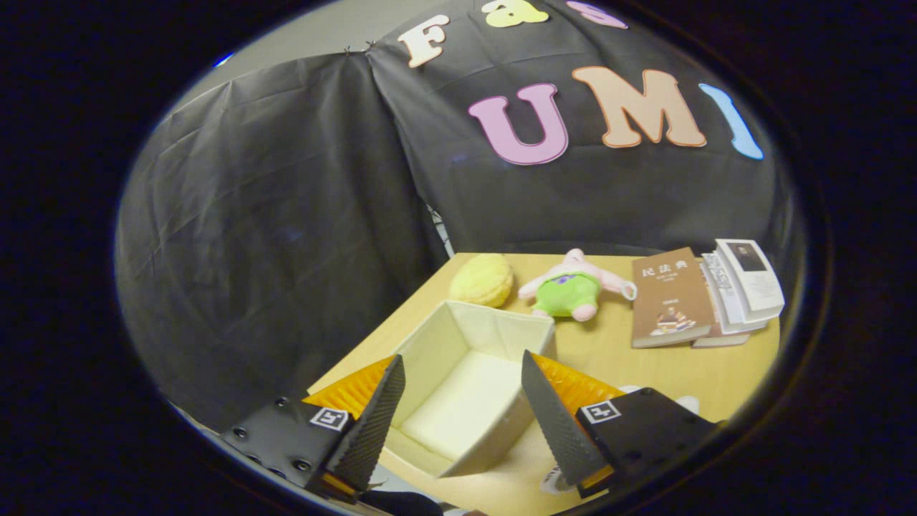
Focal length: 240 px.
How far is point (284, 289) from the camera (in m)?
0.536
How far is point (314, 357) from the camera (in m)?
0.589
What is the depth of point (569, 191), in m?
0.660
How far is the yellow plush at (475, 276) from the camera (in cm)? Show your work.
Real size: about 14.2 cm
Opposite edges: (456, 273), (512, 284)
Apparent size = sqrt((512 - 456)^2 + (284 - 273)^2) = 57 px
Depth = focal length * real size / apparent size = 240 * 14.2 / 57 = 59.8 cm
